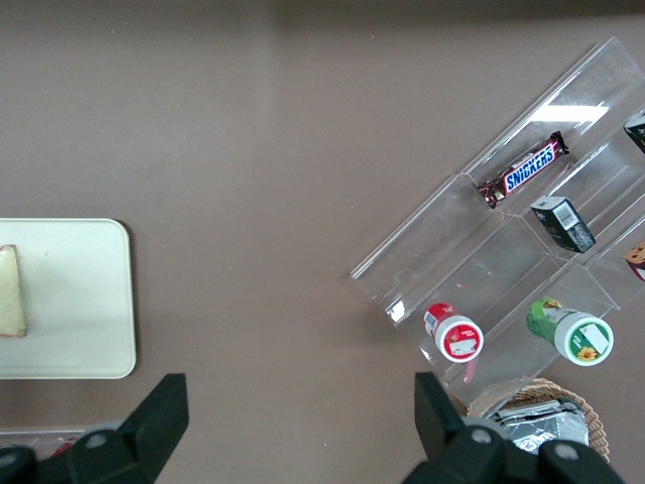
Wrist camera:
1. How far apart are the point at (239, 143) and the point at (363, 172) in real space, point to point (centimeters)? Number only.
19.3
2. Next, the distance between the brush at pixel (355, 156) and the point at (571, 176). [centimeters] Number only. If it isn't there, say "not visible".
not visible
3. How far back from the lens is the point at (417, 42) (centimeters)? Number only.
58.5
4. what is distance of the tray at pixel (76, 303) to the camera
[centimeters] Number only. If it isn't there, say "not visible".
63.9
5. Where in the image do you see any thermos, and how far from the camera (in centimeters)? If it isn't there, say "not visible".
not visible
